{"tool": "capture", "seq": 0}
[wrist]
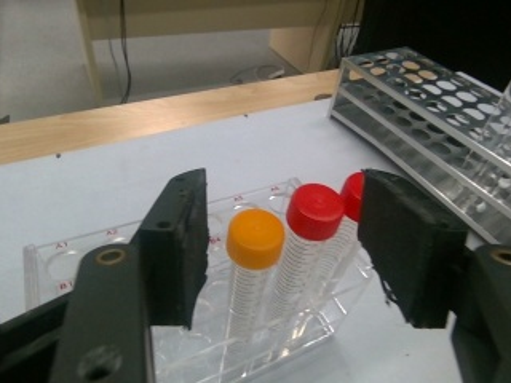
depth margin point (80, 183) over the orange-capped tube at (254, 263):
17.4 cm
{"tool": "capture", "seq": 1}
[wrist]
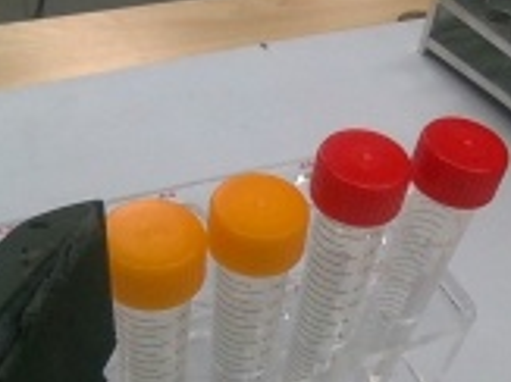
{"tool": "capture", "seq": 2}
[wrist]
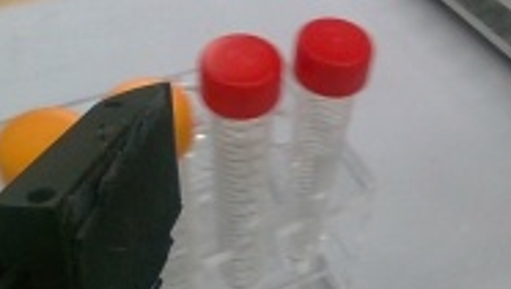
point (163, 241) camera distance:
9.1 cm
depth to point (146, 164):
8.4 cm
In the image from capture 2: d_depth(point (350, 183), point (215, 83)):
4.9 cm
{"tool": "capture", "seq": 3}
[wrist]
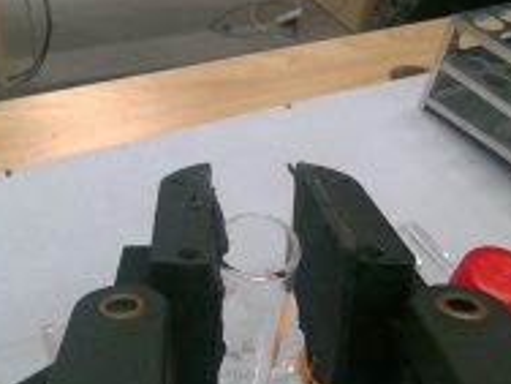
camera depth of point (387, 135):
42.2 cm
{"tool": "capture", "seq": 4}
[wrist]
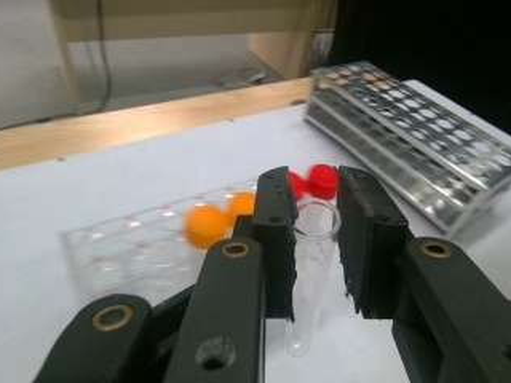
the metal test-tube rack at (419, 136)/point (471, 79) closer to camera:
The metal test-tube rack at (419, 136)
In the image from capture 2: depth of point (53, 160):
7.4 cm
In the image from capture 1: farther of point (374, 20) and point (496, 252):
Point (374, 20)
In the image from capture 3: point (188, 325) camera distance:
8.1 cm
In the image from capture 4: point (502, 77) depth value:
96.7 cm
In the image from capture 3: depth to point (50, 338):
26.3 cm
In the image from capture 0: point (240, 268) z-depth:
13.0 cm
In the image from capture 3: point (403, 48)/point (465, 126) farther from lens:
Point (403, 48)
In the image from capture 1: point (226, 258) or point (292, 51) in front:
Point (226, 258)
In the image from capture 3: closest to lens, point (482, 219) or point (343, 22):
Point (482, 219)
